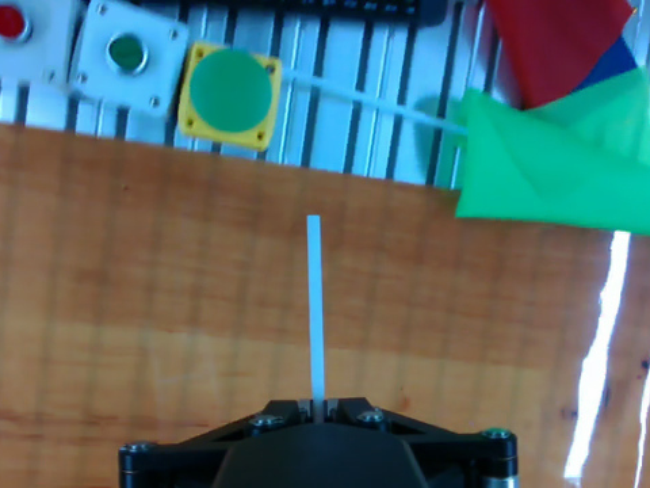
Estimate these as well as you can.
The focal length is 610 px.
How far does the camera sit from the surface at (559, 130)?
23.1 inches
Work out how far the surface at (559, 130) is from the surface at (408, 201).
6.3 inches
Could you estimate how far the surface at (110, 420) is from the camera?
20.9 inches
